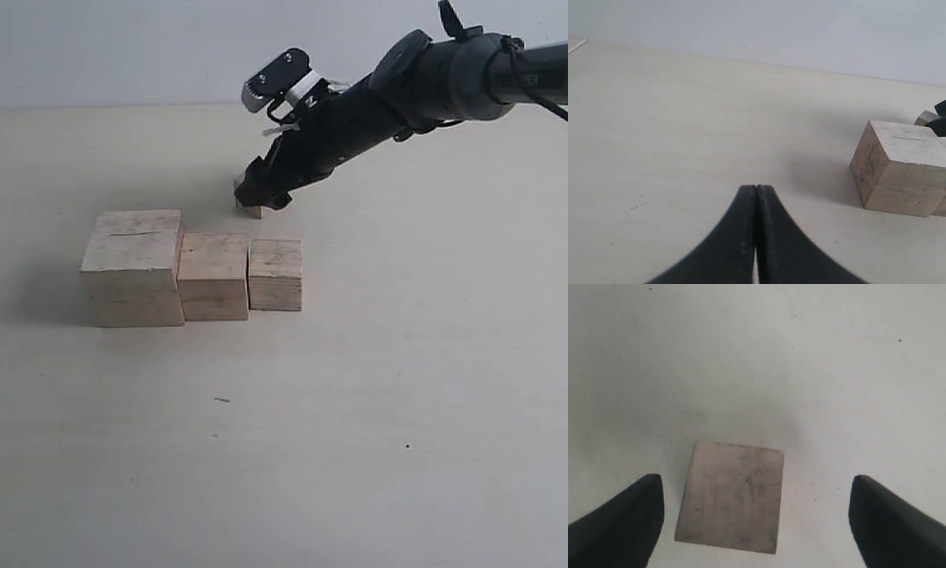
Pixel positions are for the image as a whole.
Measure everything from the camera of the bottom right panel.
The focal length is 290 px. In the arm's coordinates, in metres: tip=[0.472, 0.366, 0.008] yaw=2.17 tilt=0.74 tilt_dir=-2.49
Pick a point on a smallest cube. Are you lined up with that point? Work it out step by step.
Smallest cube: at (731, 495)
Spot straight below the gripper: (754, 492)
Gap right in the picture: about -0.008 m
Gap up in the picture: about -0.002 m
Picture right, in the arm's axes = (cos(yaw), sin(yaw)) = (cos(2.17), sin(2.17)) = (-0.564, 0.826)
Picture up, in the arm's axes = (-sin(yaw), cos(yaw)) = (-0.826, -0.564)
Move = gap right * picture right + gap up * picture up = -0.008 * (-0.564, 0.826) + (-0.002) * (-0.826, -0.564) = (0.006, -0.005) m
New position = tip + move = (0.472, 0.366) + (0.006, -0.005) = (0.478, 0.361) m
Length of the move = sqrt(0.006^2 + (-0.005)^2) = 0.008 m
Lined up (within 0.02 m)? 0.008 < 0.02, so yes
